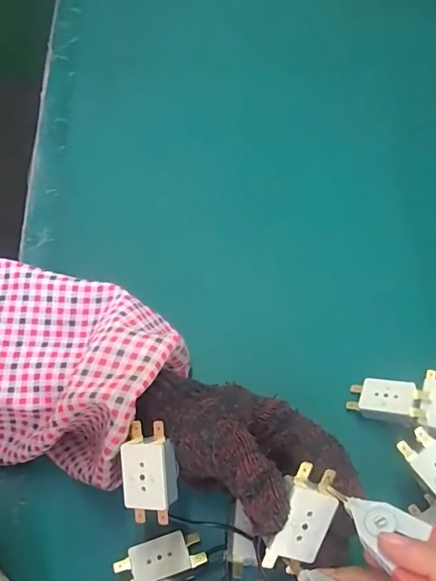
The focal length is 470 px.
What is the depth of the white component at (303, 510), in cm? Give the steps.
Opposite edges: (307, 462), (268, 569)
Actual size ≈ 6.0 cm
Apparent size = √((307 - 268)² + (569 - 462)²) = 114 px
Depth = focal length · actual size / apparent size = 470 · 6.0 / 114 = 24.7 cm
